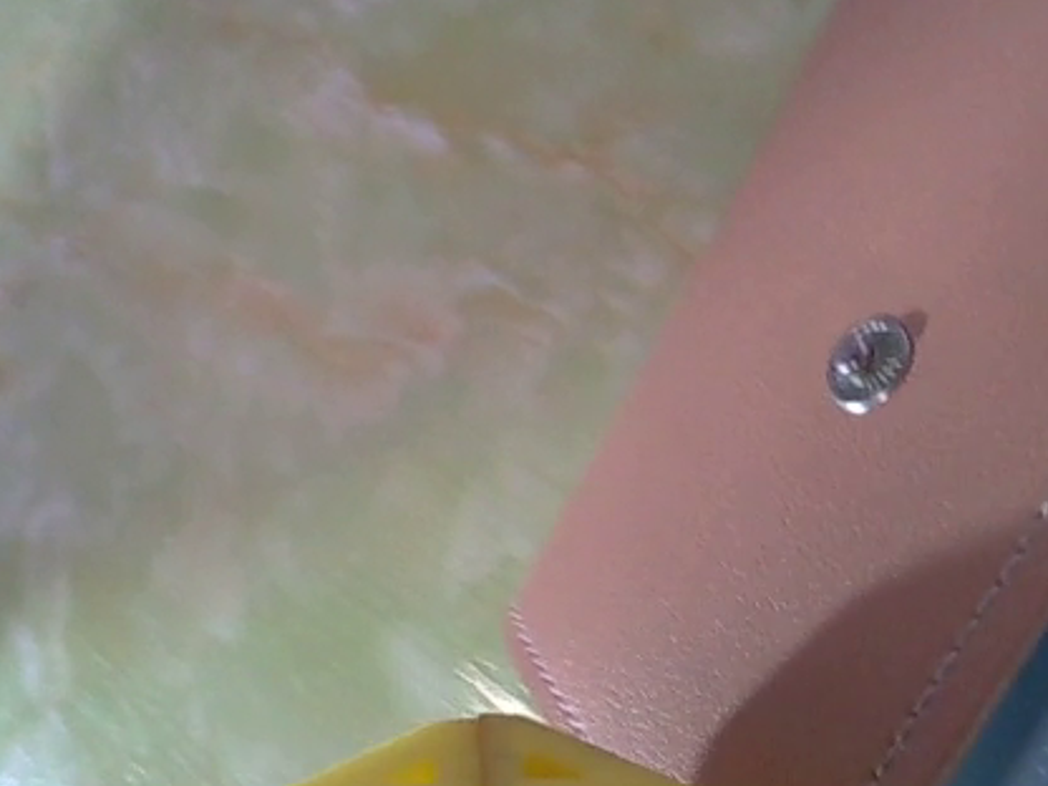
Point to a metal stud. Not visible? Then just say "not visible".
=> x=870, y=361
